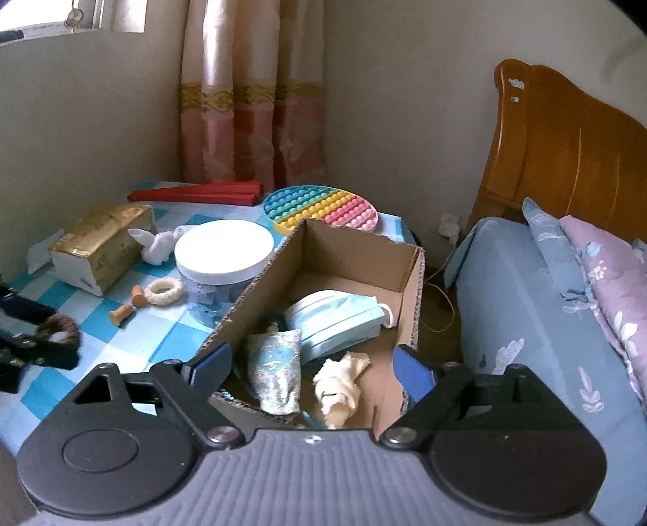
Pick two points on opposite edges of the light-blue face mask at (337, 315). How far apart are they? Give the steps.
Real span: about 5.6 cm
Opposite edges: (328, 290), (350, 346)
Apparent span = sqrt((350 - 328)^2 + (346 - 290)^2) = 60 px
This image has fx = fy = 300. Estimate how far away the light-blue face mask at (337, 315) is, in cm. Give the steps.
Distance from the camera = focal length * real span / apparent span = 300 * 5.6 / 60 = 28.0 cm
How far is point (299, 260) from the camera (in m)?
0.35
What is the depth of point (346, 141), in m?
1.08
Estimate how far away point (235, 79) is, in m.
0.56
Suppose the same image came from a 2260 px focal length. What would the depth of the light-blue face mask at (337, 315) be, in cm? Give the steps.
Distance from the camera = focal length * real span / apparent span = 2260 * 5.6 / 60 = 210.9 cm
